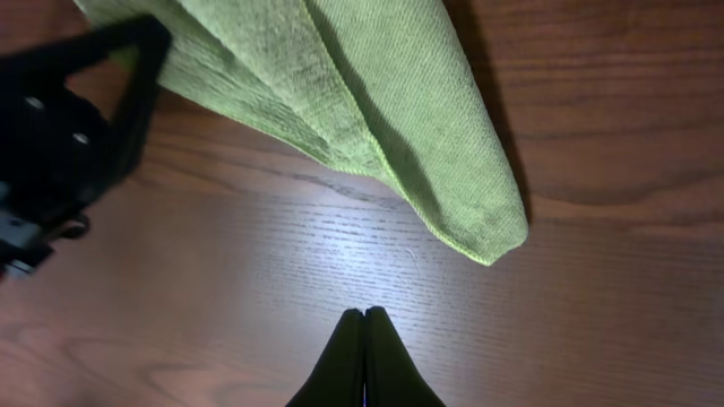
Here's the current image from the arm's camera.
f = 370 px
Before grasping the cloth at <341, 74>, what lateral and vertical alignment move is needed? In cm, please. left 1.0 cm, then up 5.3 cm
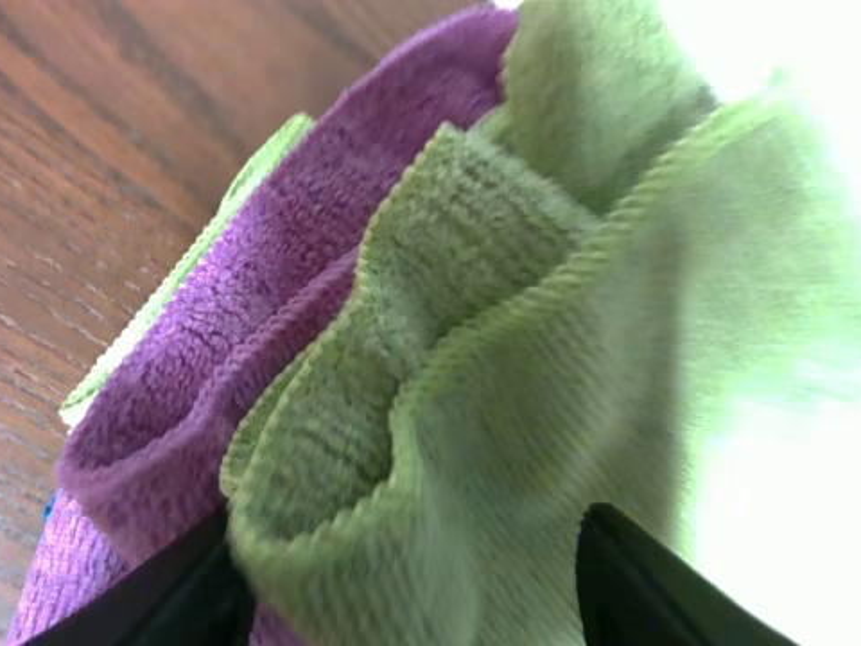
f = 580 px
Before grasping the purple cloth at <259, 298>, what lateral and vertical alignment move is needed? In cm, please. left 2.7 cm, then up 3.0 cm
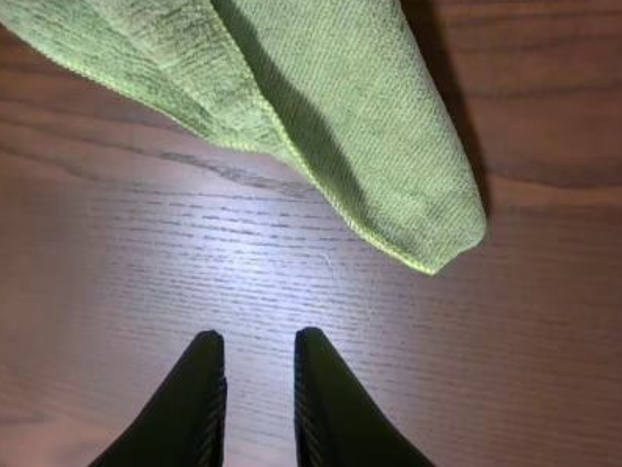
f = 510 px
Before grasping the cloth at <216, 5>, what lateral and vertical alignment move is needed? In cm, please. left 1.4 cm, then up 5.3 cm
